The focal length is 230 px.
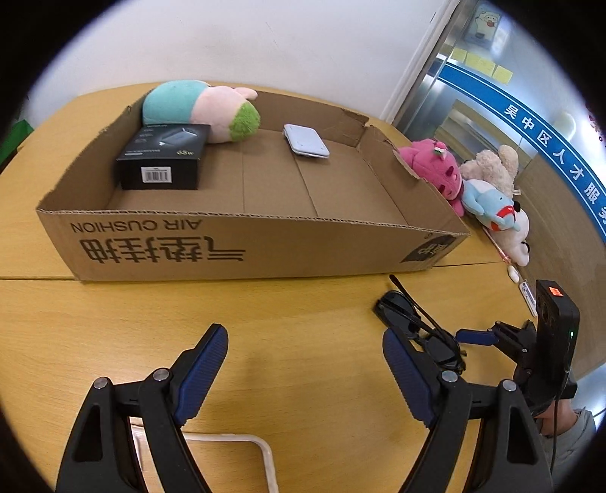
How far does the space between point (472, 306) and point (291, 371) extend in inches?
12.59

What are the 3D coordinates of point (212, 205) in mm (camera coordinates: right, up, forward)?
(-101, 62, 235)

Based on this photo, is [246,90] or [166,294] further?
[246,90]

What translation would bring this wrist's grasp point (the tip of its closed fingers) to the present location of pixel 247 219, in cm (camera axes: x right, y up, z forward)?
(-3.4, 6.0, 0.4)

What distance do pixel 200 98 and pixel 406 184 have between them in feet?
1.142

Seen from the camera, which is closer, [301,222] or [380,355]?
[301,222]

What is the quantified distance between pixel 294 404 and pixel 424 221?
1.012ft

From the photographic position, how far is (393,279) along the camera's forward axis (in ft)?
0.876

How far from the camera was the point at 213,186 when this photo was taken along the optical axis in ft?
0.827

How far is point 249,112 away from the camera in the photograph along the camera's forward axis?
267mm

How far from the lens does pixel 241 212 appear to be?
0.243m

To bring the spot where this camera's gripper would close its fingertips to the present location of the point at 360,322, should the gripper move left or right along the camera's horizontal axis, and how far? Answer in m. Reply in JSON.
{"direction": "right", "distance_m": 0.056}

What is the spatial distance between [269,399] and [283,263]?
110mm

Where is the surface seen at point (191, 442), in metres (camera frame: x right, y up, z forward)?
(-0.079, -0.126, 0.110)

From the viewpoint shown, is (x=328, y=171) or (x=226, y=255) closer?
(x=226, y=255)

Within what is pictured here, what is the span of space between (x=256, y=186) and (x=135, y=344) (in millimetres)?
225

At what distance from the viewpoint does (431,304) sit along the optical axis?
27.4 cm

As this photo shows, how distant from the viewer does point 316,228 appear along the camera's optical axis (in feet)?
0.517

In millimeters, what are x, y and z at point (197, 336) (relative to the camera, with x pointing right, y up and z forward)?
(-84, -59, 163)

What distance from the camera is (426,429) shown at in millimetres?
169

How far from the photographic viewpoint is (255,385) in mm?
157

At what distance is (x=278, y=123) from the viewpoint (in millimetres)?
395

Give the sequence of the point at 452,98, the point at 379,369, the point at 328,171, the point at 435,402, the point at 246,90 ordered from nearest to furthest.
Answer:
the point at 435,402 < the point at 379,369 < the point at 246,90 < the point at 328,171 < the point at 452,98

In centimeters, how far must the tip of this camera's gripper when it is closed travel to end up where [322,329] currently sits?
8.0

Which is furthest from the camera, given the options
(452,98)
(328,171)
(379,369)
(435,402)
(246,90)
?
(452,98)

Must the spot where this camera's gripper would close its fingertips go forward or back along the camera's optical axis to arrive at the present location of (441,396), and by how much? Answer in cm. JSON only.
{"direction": "back", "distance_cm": 6.7}

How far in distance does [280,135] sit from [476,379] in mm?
520
